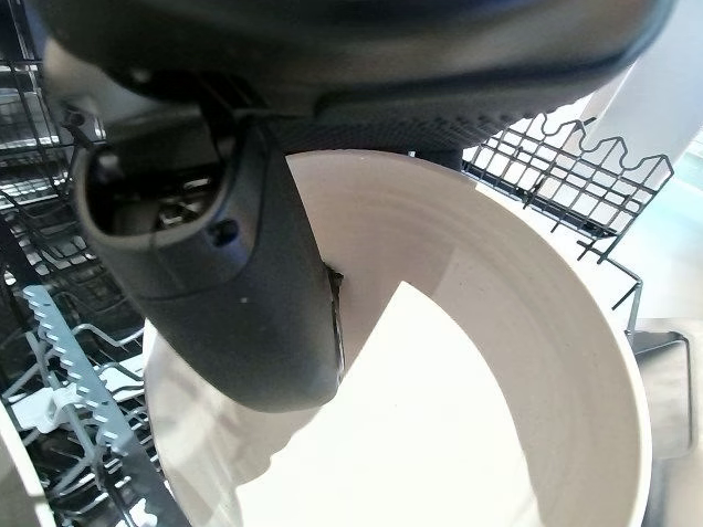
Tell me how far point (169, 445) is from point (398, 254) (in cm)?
11.7

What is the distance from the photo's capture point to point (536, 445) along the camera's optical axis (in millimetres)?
108

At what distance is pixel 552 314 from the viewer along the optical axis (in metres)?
0.101

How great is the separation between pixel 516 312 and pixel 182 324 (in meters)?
0.097

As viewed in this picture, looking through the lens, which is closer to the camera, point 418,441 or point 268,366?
point 268,366

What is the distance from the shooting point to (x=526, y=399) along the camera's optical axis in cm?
11.0

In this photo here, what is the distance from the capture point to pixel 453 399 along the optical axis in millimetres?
118

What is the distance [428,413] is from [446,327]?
3.2 centimetres

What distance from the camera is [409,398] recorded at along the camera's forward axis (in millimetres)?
123

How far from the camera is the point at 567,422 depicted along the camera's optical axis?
10.2cm

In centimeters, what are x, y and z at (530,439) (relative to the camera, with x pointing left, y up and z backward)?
(-5.9, -5.8, -10.9)

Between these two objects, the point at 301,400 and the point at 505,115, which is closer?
the point at 505,115

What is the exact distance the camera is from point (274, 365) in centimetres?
7.3

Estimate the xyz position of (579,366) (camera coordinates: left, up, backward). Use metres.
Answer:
(-0.067, -0.030, -0.097)

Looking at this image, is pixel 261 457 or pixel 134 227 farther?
pixel 261 457

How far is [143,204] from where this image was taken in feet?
0.165

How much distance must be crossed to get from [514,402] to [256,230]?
0.105 meters

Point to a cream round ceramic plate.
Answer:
[463,375]
